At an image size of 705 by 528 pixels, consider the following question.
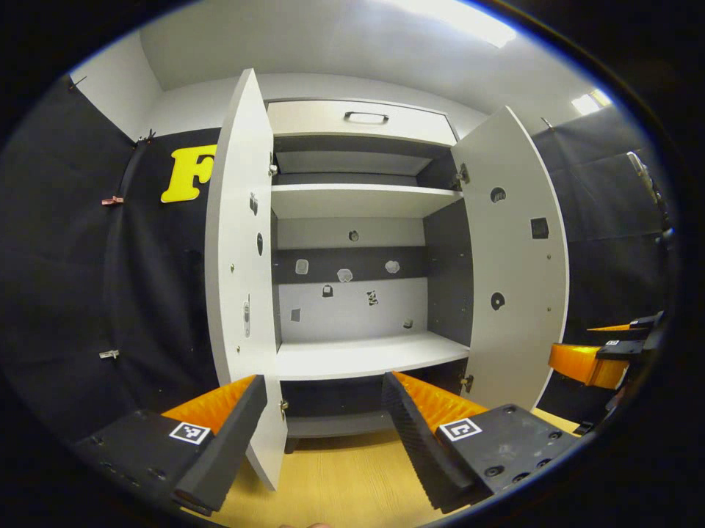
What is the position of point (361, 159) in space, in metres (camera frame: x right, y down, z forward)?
(0.037, -0.360, 0.651)

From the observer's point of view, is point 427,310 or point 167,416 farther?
point 427,310

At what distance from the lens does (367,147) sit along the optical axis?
562 mm

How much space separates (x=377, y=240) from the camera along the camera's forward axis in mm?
791

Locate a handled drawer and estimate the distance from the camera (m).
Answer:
(365, 118), 0.501 m

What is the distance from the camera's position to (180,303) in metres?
0.688

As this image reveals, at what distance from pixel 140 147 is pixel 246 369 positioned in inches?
48.18

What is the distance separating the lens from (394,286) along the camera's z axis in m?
0.793

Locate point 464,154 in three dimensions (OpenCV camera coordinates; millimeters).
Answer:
(291, -308, 484)

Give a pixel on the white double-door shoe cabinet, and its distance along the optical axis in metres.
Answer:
[358,351], 0.621 metres

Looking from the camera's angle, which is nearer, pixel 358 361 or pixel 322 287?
pixel 358 361

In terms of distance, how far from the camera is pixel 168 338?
2.144 feet

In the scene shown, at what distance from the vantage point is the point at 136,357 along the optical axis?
1.865ft

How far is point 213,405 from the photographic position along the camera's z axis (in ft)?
0.295

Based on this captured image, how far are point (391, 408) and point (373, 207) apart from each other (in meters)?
0.614

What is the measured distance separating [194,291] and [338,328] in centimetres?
54.4

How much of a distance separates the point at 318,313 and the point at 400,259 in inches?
13.59

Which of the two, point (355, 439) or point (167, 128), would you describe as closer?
point (355, 439)

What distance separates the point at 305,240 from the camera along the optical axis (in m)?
0.746
